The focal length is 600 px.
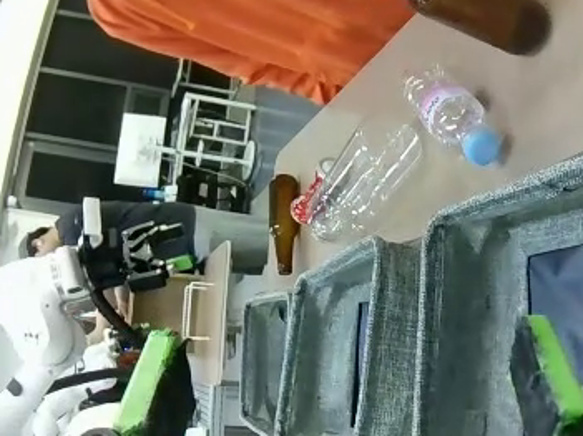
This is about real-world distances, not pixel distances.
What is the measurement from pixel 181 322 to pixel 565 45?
7.807 ft

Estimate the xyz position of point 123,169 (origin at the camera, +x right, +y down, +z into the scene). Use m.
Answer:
(-1.505, -0.417, 5.253)

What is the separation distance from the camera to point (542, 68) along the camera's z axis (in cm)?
48.1

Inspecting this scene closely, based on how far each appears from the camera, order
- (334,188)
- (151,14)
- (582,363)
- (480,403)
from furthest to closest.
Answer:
(334,188) > (151,14) > (480,403) > (582,363)

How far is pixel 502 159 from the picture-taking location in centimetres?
52.9

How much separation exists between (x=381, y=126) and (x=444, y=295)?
38.2cm

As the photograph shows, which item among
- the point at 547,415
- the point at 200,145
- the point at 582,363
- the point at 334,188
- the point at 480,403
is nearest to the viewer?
the point at 547,415

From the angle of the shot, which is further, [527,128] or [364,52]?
[364,52]

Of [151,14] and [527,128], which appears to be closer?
[527,128]

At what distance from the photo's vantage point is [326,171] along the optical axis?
0.969 meters

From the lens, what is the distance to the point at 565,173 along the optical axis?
0.333m

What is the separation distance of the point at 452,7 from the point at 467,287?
0.757 feet

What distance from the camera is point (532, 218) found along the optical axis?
440mm

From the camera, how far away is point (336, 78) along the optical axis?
979 mm

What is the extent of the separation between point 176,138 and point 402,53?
4688 mm

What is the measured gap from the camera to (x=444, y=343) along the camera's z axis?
465 mm

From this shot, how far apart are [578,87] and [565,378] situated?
1.275 ft

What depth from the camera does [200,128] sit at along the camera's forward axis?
5.256 metres

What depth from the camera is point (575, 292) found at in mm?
404

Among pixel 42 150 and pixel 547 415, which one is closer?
pixel 547 415

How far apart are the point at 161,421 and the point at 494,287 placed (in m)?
0.411

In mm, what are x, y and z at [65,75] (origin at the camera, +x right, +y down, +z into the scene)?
(-2178, -1333, 5393)

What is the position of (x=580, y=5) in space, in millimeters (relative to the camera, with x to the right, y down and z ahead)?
(236, -173, 432)
